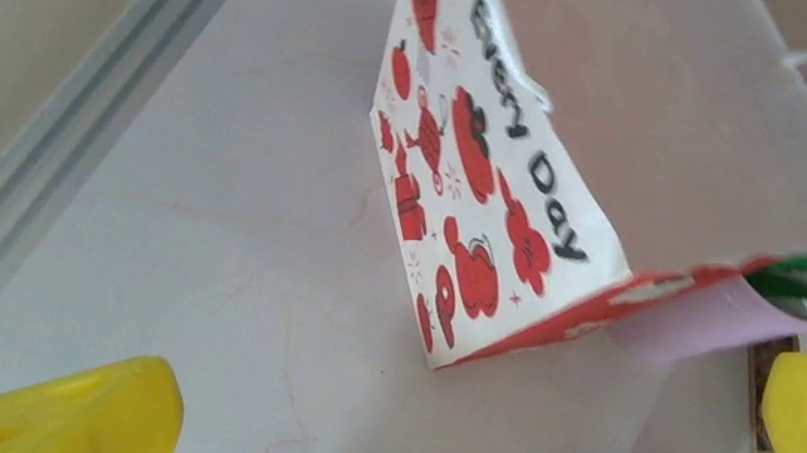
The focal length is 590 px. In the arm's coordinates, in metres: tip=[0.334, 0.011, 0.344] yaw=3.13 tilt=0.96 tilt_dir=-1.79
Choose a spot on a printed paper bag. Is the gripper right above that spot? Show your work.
Printed paper bag: pixel (536, 227)
Where the gripper would land: (325, 451)
Error right in the image ≈ 0.057 m
Error up in the image ≈ 0.073 m
Image right, in the arm's axes = (cos(yaw), sin(yaw)) = (cos(3.13), sin(3.13)) = (-1.000, 0.012)
Image up, in the arm's axes = (-sin(yaw), cos(yaw)) = (-0.012, -1.000)
Move = error right * image right + error up * image up = 0.057 * (-1.000, 0.012) + 0.073 * (-0.012, -1.000) = (-0.058, -0.072) m
Goal = tip + move = (0.334, 0.011) + (-0.058, -0.072) = (0.276, -0.061) m
Distance to move = sqrt((-0.058)^2 + (-0.072)^2) = 0.092 m
Lined up (within 0.02 m)? 0.092 >= 0.02, so no
